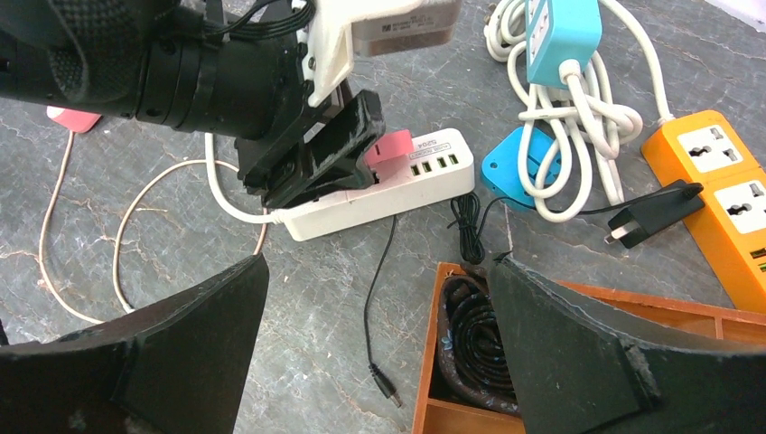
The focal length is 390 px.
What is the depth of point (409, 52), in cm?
39.8
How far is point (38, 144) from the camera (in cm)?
41.7
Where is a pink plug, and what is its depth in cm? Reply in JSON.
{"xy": [78, 121], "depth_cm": 39.8}
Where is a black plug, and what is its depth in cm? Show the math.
Location: (649, 216)
Edges: (646, 199), (662, 229)
Apparent size = sqrt((662 - 646)^2 + (229 - 199)^2) = 34 px
Real size ≈ 2.4 cm
Depth = focal length * real size / apparent size = 390 * 2.4 / 34 = 27.5 cm
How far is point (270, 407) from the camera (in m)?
0.293
